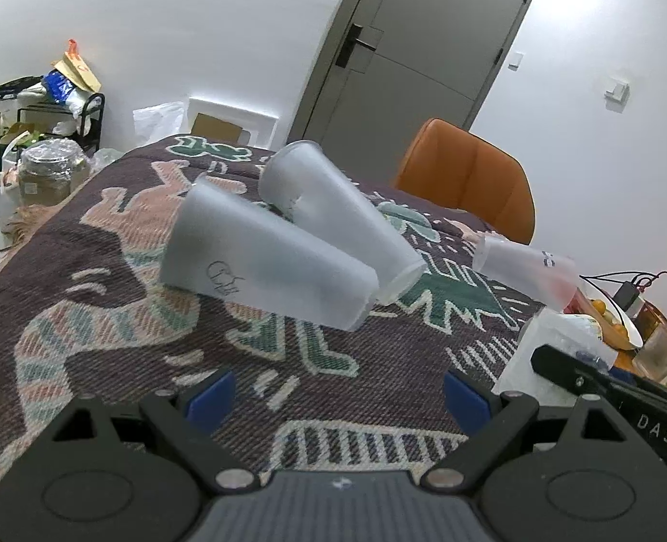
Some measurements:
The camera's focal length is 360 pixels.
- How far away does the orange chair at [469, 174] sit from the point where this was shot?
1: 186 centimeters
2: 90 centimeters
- 2
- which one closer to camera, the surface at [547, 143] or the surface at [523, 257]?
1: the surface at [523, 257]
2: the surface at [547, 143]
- 1
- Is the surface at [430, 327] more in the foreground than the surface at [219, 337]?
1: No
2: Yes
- 1
